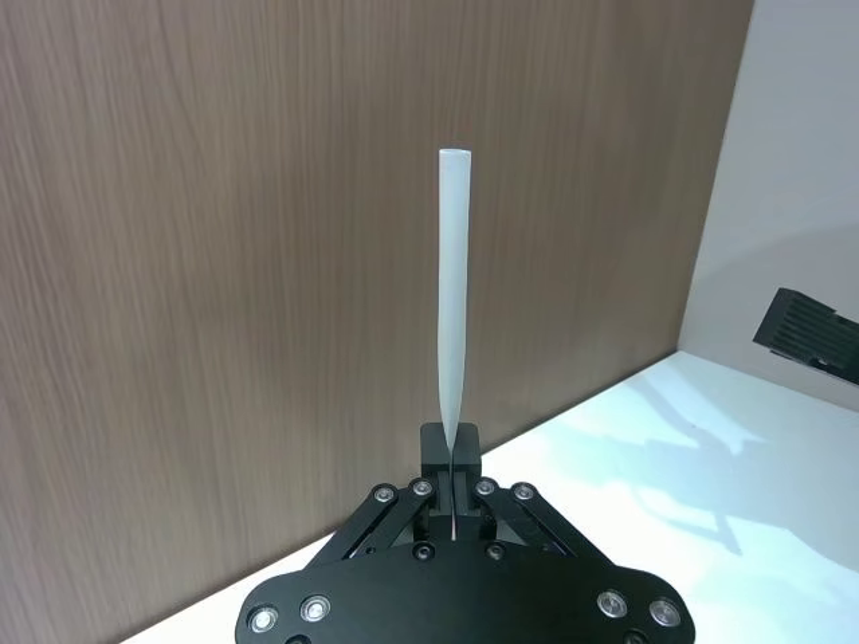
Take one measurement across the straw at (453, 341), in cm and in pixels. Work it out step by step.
True span ≈ 9.1 cm
Edges: (452, 451), (455, 149)
Apparent span = √((455 − 452)² + (451 − 149)²) = 302 px
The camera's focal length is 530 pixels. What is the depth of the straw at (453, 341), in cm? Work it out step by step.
Distance = focal length × true span / apparent span = 530 × 9.1 / 302 = 16.0 cm
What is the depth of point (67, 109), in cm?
23.4
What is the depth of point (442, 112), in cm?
37.0
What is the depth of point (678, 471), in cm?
52.6
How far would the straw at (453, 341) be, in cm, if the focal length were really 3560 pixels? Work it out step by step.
Distance = focal length × true span / apparent span = 3560 × 9.1 / 302 = 107.3 cm
